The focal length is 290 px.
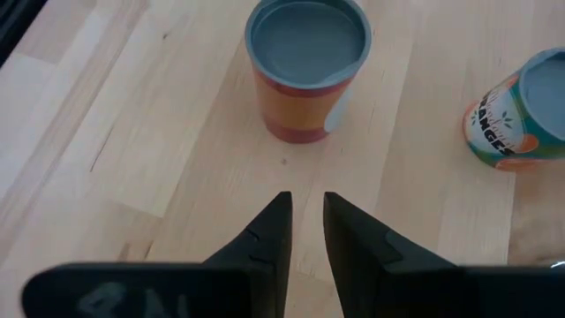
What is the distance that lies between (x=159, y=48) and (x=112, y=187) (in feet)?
0.401

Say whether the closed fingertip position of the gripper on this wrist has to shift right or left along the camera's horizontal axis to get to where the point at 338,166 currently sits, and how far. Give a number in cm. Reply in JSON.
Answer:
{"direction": "right", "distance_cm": 3.1}

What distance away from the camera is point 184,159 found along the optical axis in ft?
0.709

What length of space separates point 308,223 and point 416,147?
0.100 metres

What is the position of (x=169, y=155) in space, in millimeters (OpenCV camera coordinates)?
(-86, -4, 217)

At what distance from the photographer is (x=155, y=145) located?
8.65 inches

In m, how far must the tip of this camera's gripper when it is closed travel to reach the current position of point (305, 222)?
0.097

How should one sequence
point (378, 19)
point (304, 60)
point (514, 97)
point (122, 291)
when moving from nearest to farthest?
point (122, 291) < point (304, 60) < point (514, 97) < point (378, 19)

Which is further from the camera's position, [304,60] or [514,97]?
[514,97]

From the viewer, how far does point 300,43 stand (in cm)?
15.3

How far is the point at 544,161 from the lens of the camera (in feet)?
0.606

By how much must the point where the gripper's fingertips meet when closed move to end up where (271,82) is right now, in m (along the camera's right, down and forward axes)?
(-0.016, -0.058, 0.036)

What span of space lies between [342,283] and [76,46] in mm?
287

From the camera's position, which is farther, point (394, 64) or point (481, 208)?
point (394, 64)

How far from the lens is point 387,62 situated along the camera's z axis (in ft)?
0.778

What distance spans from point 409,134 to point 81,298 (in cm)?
22.5

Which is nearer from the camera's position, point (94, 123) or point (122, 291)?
point (122, 291)

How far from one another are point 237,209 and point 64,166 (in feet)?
0.449

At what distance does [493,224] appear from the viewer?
201mm

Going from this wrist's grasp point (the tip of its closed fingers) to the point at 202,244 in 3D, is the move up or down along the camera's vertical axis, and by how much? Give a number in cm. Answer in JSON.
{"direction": "down", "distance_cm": 4.0}

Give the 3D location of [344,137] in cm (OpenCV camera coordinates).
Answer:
(4.8, -1.7, 22.0)

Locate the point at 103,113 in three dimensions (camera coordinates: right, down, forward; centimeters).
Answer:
(-14.3, -3.7, 22.7)

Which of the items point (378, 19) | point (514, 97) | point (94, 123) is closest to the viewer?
point (514, 97)

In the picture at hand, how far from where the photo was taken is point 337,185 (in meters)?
0.210

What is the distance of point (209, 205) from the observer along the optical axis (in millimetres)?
207

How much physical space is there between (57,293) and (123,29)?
275mm

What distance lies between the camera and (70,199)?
20.9cm
